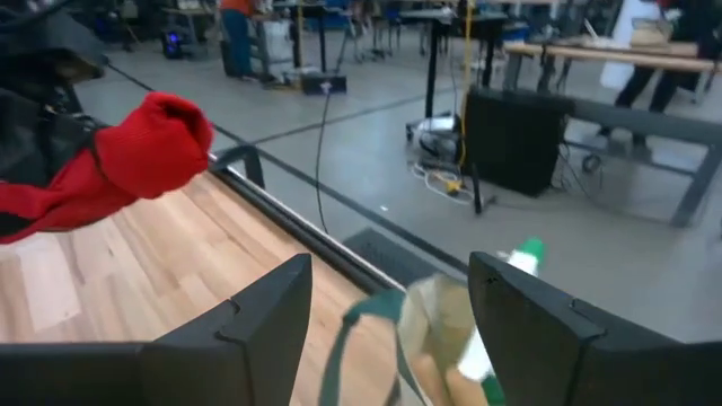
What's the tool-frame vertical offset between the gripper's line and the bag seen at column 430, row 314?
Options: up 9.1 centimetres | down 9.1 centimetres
down 9.1 centimetres

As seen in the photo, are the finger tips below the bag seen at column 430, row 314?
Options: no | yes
no

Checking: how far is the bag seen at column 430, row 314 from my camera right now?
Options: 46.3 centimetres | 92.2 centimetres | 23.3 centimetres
23.3 centimetres

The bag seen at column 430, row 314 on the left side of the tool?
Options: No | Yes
No

